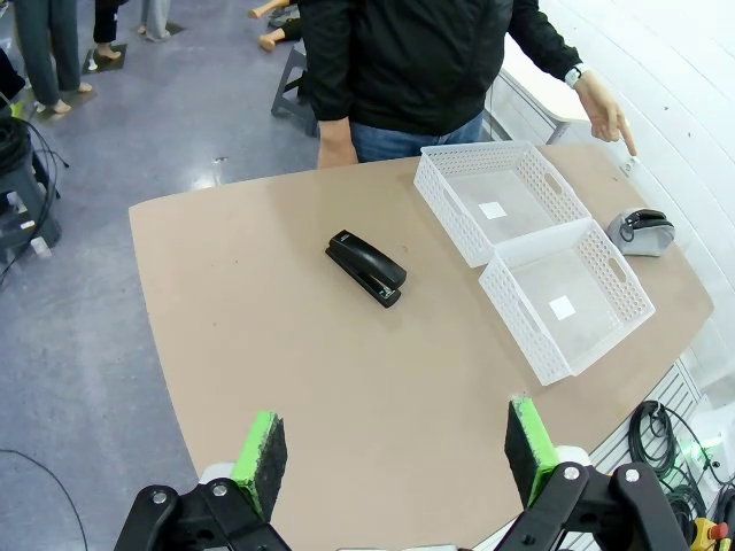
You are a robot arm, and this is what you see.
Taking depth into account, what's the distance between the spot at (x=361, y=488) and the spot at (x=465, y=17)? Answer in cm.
The distance of the spot at (x=361, y=488) from the spot at (x=465, y=17) is about 70.4 cm.
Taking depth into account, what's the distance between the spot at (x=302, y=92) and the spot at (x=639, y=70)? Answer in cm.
The distance of the spot at (x=302, y=92) from the spot at (x=639, y=70) is about 172.0 cm.
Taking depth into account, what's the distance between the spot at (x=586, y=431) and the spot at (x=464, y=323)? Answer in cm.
The distance of the spot at (x=586, y=431) from the spot at (x=464, y=323) is about 25.4 cm.
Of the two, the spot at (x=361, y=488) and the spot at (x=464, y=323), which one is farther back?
Comparing how far the spot at (x=361, y=488) and the spot at (x=464, y=323) are from the camera, the farther is the spot at (x=464, y=323).
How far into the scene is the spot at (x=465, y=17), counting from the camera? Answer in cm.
The depth of the spot at (x=465, y=17) is 56.1 cm.
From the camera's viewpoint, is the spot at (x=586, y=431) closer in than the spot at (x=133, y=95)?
Yes.
